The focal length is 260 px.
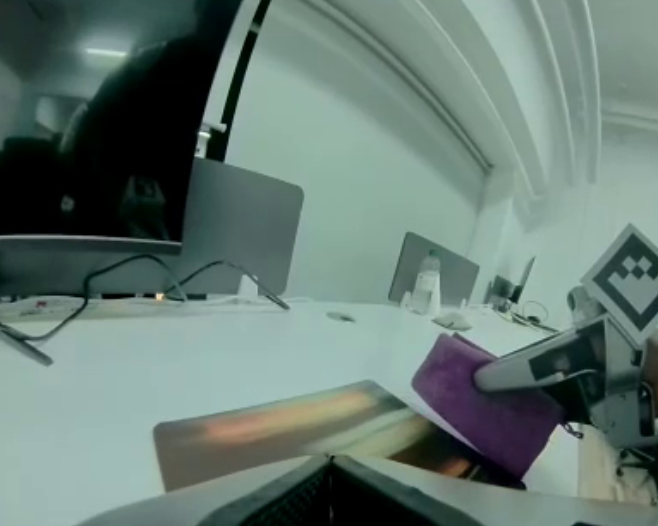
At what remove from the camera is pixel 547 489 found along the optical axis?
13.0 centimetres

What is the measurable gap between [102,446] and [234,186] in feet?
1.407

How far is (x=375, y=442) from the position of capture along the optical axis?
173 millimetres

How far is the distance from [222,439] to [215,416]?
2.6 cm

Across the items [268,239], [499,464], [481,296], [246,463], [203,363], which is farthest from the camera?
[481,296]

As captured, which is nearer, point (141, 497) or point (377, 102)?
point (141, 497)

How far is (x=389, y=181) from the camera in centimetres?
113.8

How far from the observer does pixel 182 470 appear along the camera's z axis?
11.0 centimetres

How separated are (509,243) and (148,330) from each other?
7.650 feet

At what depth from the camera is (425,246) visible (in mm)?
869

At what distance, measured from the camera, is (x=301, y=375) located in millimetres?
268

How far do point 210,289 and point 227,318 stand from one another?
0.093 m

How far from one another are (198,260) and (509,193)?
2027 millimetres

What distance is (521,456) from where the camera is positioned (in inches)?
6.06

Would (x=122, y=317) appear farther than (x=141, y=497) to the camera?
Yes

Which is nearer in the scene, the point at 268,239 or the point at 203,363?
the point at 203,363

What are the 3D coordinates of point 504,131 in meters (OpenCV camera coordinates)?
(1.062, -0.868, 1.436)

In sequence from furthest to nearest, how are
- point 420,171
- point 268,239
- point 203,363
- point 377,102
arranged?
1. point 420,171
2. point 377,102
3. point 268,239
4. point 203,363

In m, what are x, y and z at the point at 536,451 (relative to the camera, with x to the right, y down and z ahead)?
(0.184, 0.149, 0.148)

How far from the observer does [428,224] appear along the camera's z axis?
140.3 centimetres

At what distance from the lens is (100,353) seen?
213mm

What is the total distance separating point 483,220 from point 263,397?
2.024 metres

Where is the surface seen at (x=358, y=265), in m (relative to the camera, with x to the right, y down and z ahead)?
(0.124, 0.009, 1.109)
